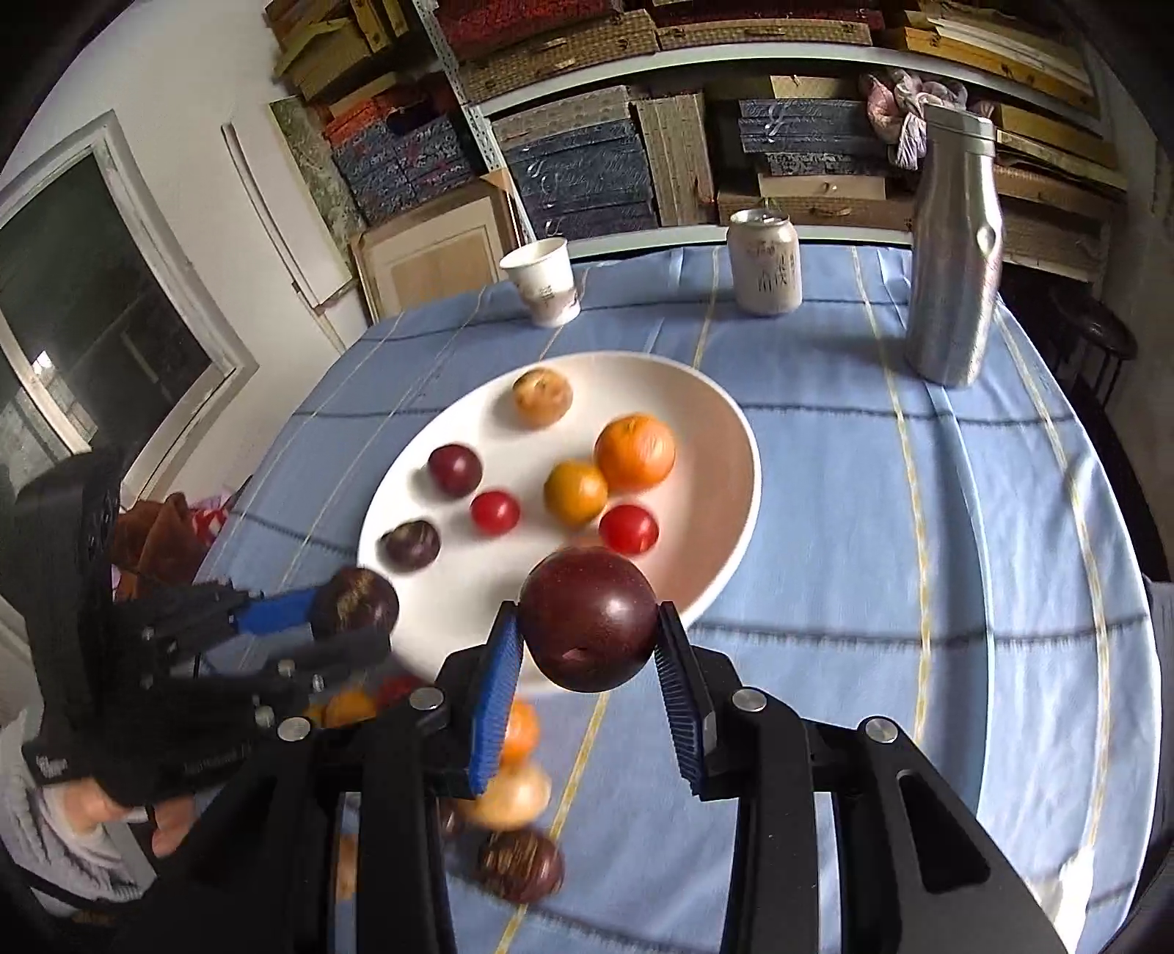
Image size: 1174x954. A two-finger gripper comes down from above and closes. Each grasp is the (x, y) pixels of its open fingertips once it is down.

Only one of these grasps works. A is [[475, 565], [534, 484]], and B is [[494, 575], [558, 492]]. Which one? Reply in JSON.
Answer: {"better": "A", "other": "slips"}

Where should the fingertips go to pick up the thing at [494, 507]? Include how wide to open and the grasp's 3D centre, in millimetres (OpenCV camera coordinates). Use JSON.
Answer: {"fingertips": [[492, 567], [511, 484]], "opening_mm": 63, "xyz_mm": [-55, 14, 280]}

